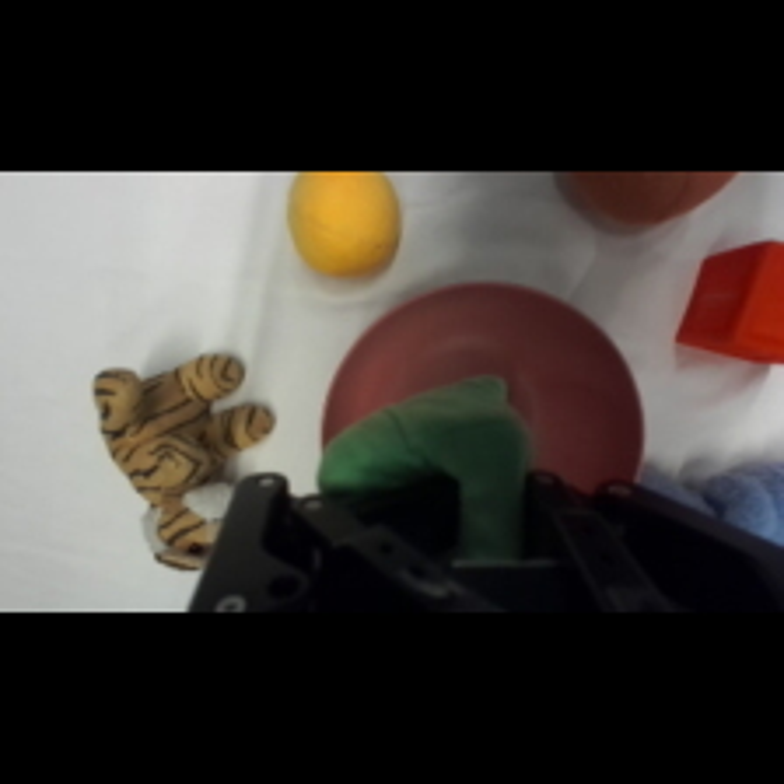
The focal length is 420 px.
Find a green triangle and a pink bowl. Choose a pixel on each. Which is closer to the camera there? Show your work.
Green triangle: at (435, 453), depth ≈ 12.6 cm
Pink bowl: at (526, 358), depth ≈ 27.5 cm
Comparison: 12.6 < 27.5
Closer to the camera: green triangle
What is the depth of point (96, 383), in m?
0.230
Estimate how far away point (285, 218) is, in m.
0.287
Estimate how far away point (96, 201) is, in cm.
29.3
